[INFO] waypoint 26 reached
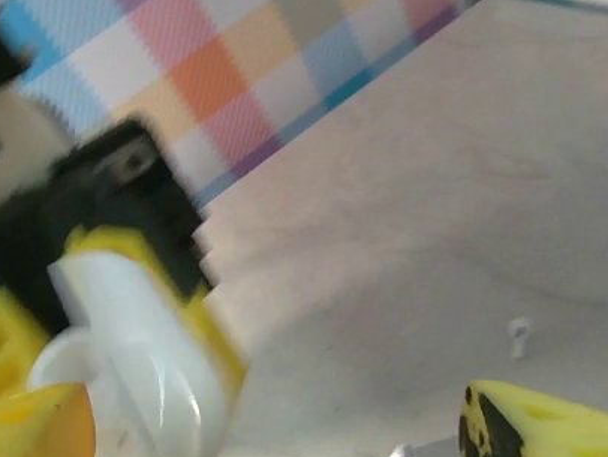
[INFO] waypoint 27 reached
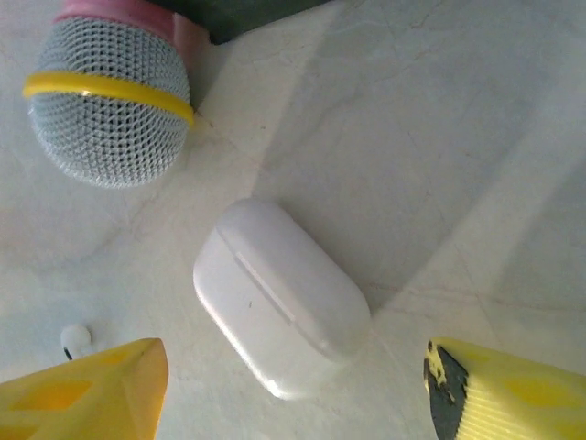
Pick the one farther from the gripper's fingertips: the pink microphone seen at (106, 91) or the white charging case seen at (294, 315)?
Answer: the pink microphone
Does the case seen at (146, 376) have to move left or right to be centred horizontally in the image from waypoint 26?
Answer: right
